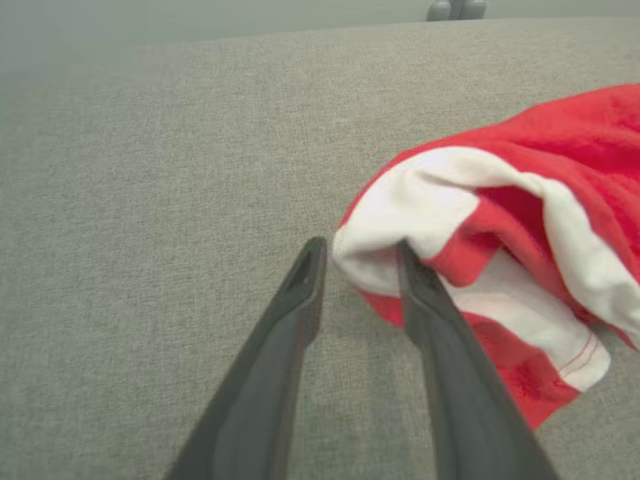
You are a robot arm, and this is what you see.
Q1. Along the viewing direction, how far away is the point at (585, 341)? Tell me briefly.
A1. 12.9 cm or so.

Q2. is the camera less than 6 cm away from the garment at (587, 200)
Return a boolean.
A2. False

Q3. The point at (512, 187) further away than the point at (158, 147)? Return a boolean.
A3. False

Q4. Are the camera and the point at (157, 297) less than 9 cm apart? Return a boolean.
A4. False

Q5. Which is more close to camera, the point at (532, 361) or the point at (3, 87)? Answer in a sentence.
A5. The point at (532, 361) is closer to the camera.

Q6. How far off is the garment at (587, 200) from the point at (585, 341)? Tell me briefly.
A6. Roughly 7.9 cm in a straight line.

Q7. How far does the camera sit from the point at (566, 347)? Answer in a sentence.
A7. It's about 12.6 cm away.

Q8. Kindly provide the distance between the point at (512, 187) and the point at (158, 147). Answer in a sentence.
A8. They're about 20.8 cm apart.

